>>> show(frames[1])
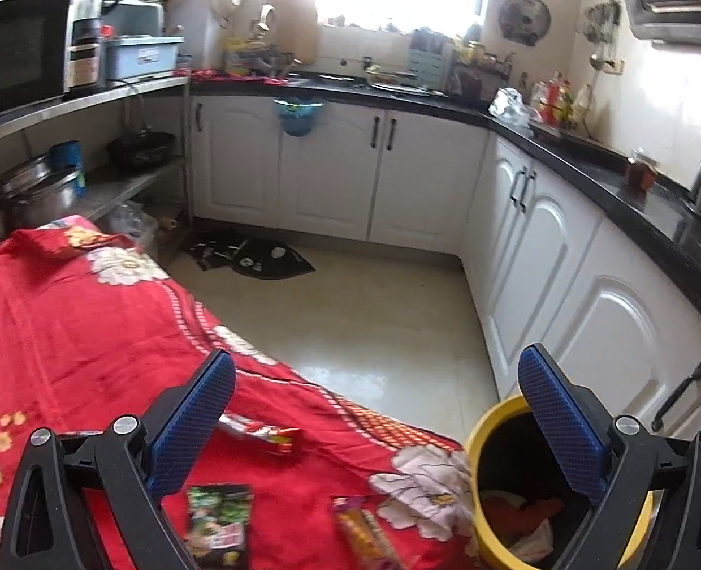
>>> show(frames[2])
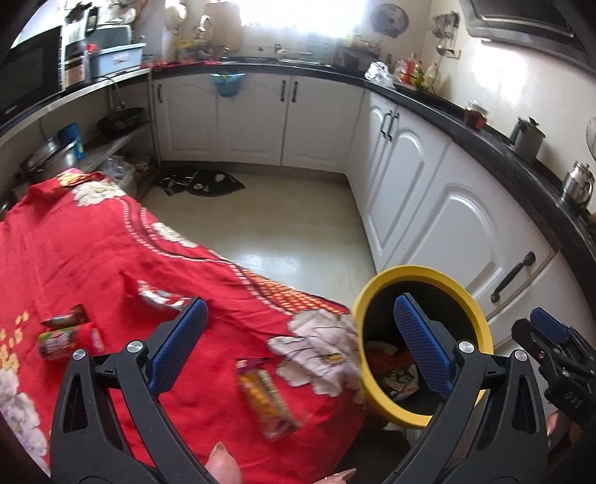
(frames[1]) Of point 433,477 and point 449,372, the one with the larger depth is point 449,372.
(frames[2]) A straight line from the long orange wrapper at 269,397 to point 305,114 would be 132 cm long.
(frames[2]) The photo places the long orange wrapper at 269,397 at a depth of 14 cm.
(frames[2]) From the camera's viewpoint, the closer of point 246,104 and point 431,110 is point 431,110.
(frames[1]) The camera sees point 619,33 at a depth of 89 cm.
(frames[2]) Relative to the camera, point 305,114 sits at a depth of 118 cm.
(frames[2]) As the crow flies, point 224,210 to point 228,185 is 23 cm.
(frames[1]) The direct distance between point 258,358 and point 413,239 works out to 126 cm.
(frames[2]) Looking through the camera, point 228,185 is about 135 cm away.
